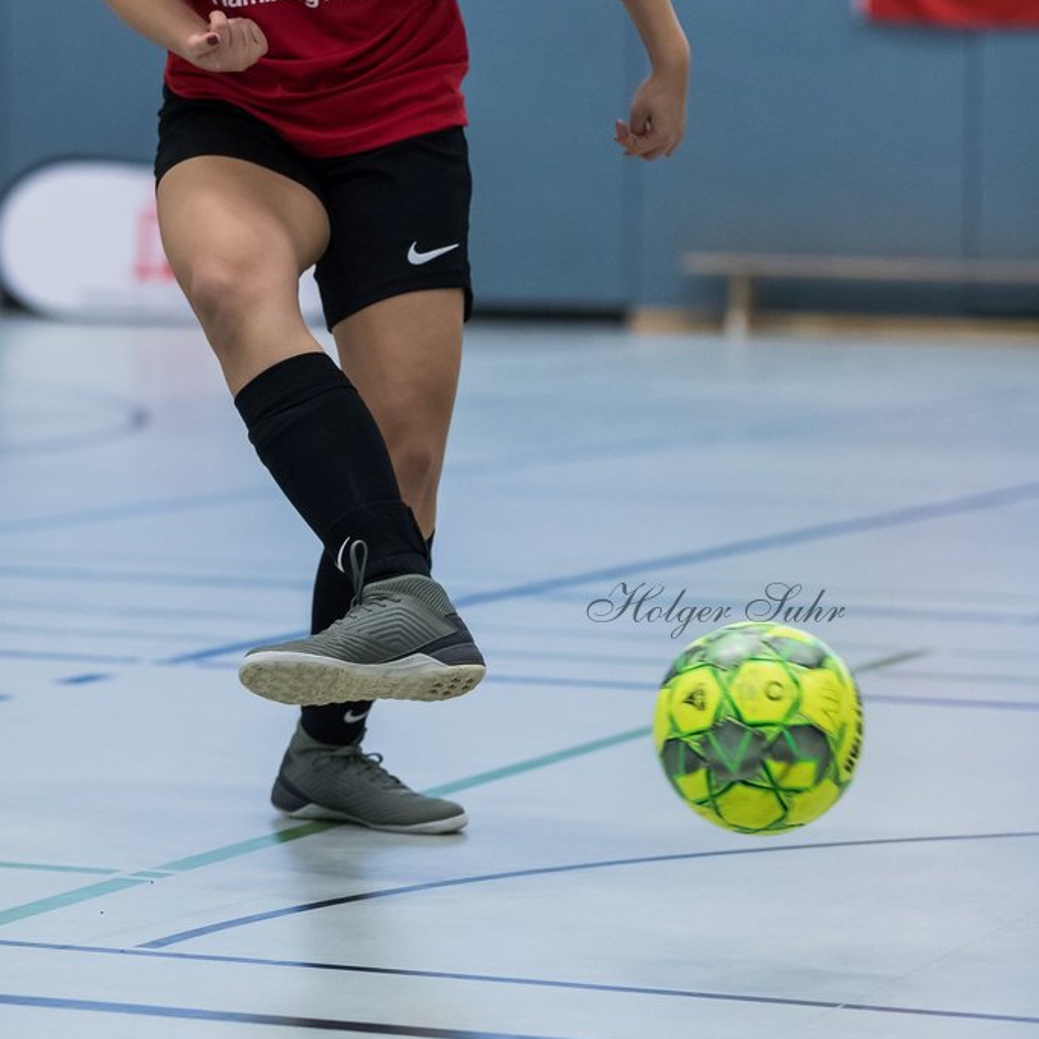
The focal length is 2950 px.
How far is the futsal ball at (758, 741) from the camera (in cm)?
340.4
